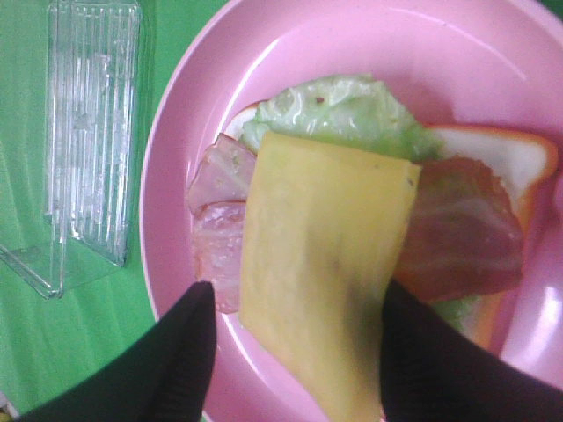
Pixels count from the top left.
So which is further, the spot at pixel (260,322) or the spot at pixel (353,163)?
The spot at pixel (260,322).

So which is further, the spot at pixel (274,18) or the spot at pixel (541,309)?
The spot at pixel (274,18).

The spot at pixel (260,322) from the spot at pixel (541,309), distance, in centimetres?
About 9.1 centimeters.

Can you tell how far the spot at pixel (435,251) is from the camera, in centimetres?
About 13.4 centimeters.

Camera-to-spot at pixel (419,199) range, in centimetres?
About 13.5 centimeters.

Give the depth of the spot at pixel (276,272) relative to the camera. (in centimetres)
About 14.3 centimeters.

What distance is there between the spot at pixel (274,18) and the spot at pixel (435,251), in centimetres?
About 11.2 centimeters.

